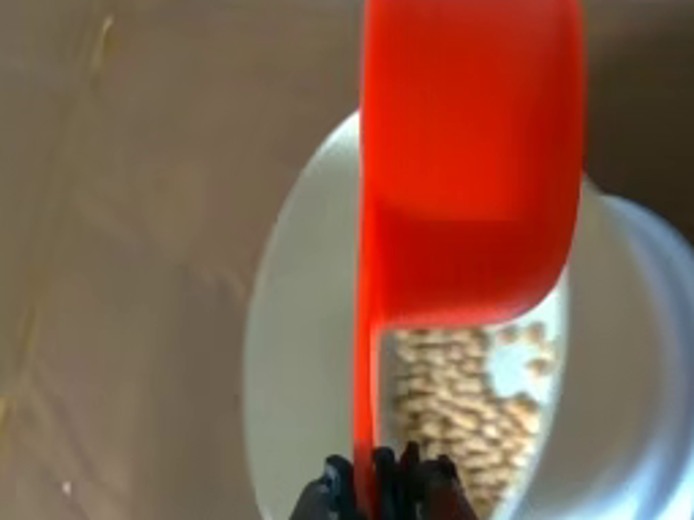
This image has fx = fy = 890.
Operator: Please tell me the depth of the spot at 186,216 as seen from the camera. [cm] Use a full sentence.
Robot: From the viewpoint of this photo, the spot at 186,216 is 69.3 cm away.
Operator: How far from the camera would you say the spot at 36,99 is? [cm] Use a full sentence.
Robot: Relative to the camera, the spot at 36,99 sits at a depth of 96.9 cm.
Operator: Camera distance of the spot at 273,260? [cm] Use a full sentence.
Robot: From the lens, the spot at 273,260 is about 35.4 cm away.
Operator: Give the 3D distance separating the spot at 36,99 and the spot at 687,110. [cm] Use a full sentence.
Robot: As the crow flies, the spot at 36,99 to the spot at 687,110 is 80.5 cm.
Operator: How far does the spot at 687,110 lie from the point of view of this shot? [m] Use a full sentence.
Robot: Seen from the camera, the spot at 687,110 lies at a depth of 0.325 m.
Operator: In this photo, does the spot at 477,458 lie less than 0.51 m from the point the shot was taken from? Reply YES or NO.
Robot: YES
